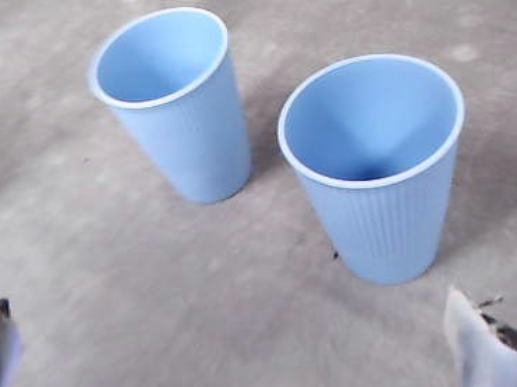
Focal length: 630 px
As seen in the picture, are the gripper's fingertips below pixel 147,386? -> no
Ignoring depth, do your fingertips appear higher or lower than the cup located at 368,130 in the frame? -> lower
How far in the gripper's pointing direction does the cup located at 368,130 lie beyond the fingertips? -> approximately 0.210 m
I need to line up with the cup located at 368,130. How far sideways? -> 0.070 m right
